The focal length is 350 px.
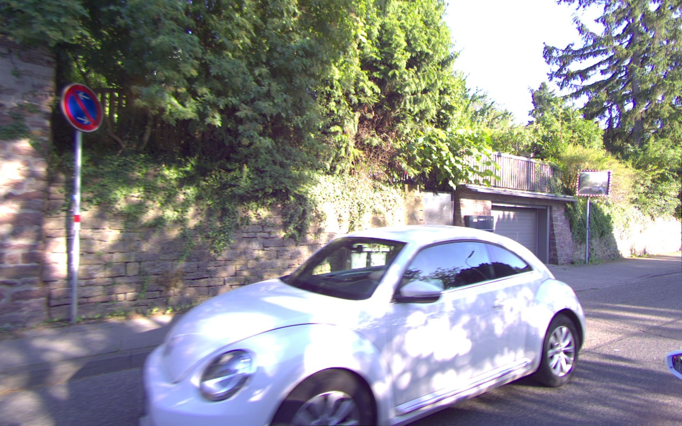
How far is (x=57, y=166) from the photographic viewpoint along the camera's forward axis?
4.92 m

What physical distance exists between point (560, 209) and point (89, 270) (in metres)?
14.1

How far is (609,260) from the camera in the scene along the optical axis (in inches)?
530

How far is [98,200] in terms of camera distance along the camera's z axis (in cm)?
504

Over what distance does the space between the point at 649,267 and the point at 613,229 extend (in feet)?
14.0

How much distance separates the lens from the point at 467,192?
10064mm

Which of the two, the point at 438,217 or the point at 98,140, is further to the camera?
the point at 438,217

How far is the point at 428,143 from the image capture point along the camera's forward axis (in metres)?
7.93

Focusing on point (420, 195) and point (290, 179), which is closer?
point (290, 179)

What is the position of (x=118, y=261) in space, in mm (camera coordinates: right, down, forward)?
(-3282, 642, 5103)

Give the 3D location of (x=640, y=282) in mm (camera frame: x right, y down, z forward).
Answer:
(7632, 1652, 8996)

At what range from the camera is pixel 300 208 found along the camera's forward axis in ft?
22.4

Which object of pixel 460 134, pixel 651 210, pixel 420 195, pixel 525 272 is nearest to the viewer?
pixel 525 272

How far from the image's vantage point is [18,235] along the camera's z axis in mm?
4420

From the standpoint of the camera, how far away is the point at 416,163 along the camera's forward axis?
319 inches

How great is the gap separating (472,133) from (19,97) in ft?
26.5

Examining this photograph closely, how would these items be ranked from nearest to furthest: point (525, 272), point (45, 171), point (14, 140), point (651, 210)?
point (525, 272)
point (14, 140)
point (45, 171)
point (651, 210)

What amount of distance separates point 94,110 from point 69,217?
147 cm

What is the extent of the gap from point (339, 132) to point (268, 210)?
2.24 metres

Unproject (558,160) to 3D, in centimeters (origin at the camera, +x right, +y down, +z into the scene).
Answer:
(838, -208, 1365)

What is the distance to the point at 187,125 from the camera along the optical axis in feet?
17.3

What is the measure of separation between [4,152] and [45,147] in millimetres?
427
